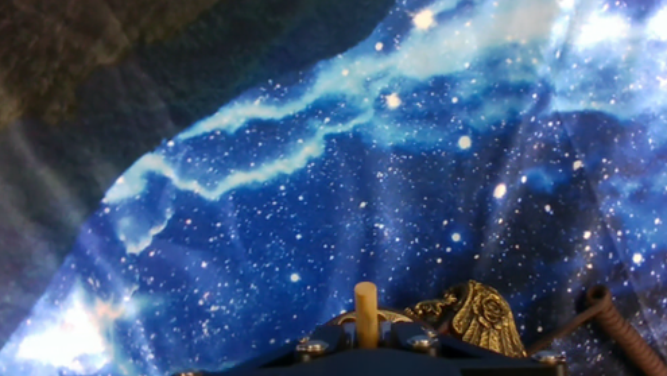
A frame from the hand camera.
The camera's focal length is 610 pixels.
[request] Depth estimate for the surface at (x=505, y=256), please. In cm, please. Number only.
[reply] 38.4
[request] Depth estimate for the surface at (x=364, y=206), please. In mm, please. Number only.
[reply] 366
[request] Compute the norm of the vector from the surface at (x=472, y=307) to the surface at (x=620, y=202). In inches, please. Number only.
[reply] 5.0
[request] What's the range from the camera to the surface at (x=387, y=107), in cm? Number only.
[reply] 35.5
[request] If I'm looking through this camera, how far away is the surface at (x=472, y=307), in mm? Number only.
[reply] 349
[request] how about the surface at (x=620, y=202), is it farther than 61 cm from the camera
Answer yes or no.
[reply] No
